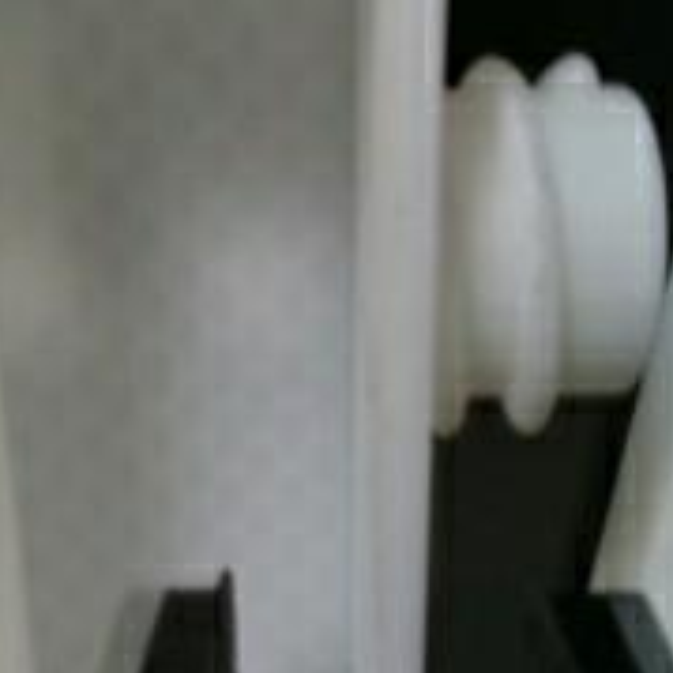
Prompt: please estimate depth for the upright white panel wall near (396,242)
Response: That's 0.053 metres.

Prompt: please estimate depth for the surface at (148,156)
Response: That's 0.093 metres.

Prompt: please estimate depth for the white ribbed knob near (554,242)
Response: That's 0.058 metres.

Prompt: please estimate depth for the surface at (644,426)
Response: That's 0.104 metres.

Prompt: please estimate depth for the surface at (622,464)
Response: That's 0.108 metres.

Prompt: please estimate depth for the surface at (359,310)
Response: That's 0.096 metres.

